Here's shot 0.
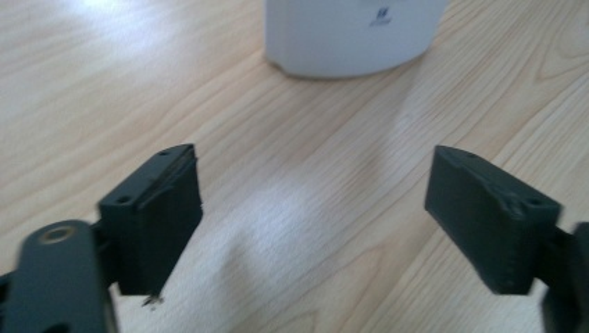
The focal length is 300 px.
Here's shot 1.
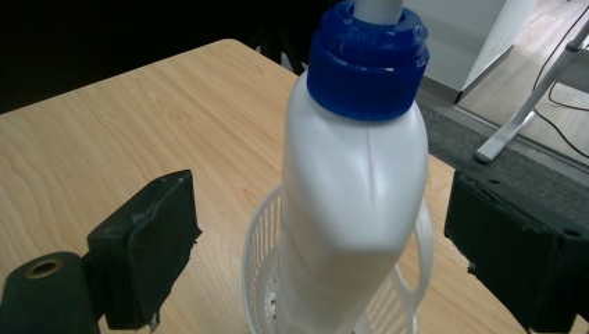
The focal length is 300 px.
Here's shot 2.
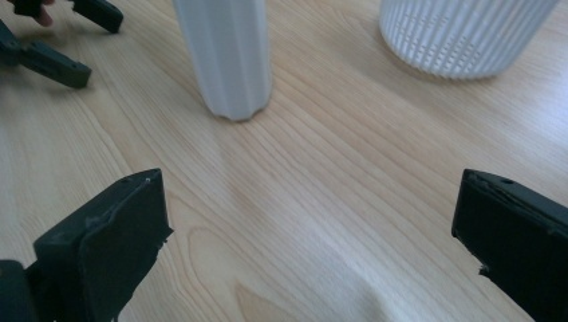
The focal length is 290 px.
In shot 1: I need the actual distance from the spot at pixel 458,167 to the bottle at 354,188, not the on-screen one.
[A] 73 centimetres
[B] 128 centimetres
B
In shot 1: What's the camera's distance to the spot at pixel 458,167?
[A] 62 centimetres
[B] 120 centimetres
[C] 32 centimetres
B
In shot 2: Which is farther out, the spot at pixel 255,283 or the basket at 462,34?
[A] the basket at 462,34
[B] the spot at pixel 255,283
A
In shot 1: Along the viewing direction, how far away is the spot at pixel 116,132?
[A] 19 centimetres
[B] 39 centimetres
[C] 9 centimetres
B
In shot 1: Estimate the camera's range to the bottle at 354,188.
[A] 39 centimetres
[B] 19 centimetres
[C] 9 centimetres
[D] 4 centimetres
C
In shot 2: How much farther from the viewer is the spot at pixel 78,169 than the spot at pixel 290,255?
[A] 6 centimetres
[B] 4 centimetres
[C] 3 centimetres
B
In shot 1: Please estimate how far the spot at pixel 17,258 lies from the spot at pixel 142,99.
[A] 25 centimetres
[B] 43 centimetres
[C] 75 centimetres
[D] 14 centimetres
A
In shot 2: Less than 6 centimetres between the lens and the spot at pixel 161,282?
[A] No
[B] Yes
A
